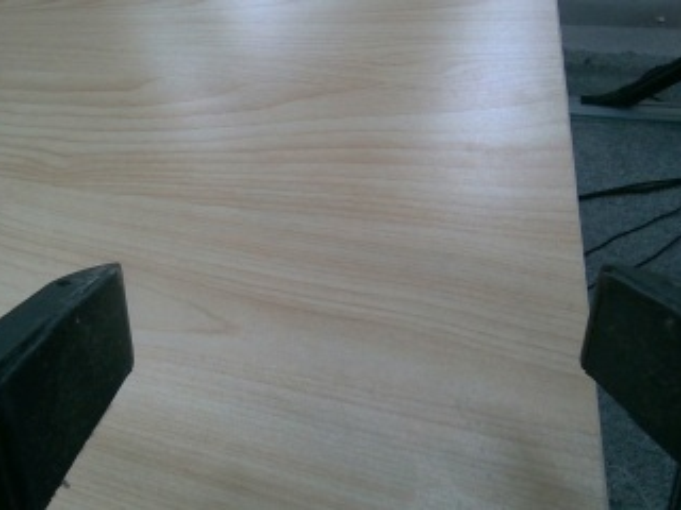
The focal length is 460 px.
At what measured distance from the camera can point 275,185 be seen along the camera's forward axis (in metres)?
0.18

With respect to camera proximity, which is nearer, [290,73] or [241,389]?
[241,389]

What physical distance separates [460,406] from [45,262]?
5.89 inches

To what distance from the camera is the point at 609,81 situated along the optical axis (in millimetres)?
1481

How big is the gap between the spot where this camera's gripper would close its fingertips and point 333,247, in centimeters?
4.8

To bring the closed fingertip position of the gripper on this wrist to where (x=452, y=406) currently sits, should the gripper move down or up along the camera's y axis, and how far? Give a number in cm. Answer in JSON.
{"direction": "down", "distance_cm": 3.4}

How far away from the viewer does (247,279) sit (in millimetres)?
153

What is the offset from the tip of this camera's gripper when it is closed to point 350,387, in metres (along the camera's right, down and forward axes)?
(-0.001, 0.030, 0.015)

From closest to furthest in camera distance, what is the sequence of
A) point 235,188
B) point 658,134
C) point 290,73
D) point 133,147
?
point 235,188
point 133,147
point 290,73
point 658,134

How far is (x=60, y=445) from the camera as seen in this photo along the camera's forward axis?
0.07 m

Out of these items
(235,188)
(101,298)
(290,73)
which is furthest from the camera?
(290,73)

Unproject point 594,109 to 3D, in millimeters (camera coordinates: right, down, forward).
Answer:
(744, -428, 1387)

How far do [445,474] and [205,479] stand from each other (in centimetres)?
6.0

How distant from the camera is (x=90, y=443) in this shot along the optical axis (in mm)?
122

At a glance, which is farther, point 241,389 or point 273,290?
point 273,290

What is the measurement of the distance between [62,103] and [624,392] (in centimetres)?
26.6

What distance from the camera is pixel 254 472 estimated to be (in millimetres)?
116

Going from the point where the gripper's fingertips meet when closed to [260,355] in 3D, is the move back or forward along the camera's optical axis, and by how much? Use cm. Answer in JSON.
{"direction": "forward", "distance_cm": 2.3}

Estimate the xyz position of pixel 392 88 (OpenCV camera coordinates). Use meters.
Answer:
(0.024, -0.078, 0.216)

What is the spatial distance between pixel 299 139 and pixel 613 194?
3.918 feet

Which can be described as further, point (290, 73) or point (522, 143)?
point (290, 73)

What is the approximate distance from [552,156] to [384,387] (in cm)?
11.5

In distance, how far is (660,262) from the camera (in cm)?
102.9

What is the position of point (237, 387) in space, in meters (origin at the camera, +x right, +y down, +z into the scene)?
(-0.029, 0.038, 0.130)

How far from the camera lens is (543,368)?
0.421 feet

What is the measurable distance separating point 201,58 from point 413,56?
0.11 meters

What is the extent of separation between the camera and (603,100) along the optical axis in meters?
1.40
